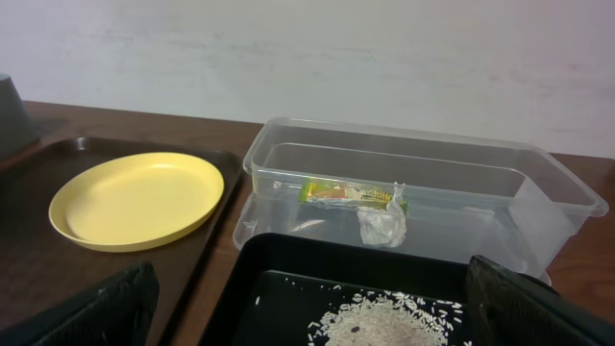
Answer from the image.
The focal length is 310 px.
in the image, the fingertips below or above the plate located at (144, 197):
Below
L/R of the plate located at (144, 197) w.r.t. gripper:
Left
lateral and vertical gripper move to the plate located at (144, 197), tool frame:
Left by 19.8 centimetres, down by 11.5 centimetres
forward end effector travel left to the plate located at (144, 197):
25.9 centimetres
